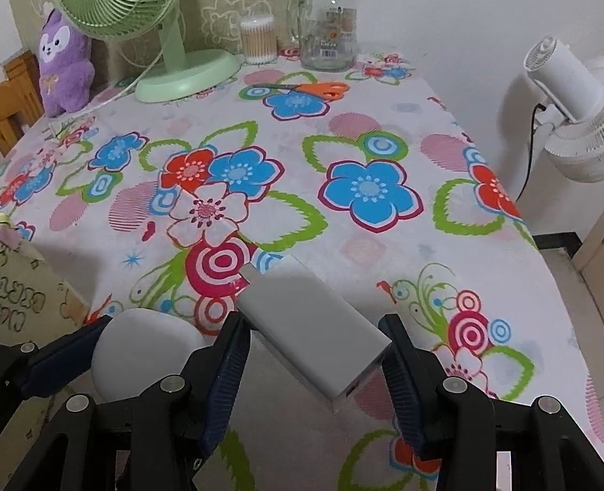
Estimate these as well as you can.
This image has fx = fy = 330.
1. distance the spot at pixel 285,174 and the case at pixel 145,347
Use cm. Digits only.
19
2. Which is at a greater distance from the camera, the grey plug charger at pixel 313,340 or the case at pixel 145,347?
case
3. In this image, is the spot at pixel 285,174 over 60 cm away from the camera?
Nope.
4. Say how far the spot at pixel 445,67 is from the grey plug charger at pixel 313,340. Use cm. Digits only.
65
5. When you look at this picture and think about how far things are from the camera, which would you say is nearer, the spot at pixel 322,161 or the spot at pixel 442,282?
spot at pixel 442,282
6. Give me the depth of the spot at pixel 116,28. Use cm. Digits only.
30
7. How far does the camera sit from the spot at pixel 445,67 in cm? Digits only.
54
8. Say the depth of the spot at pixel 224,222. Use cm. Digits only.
24
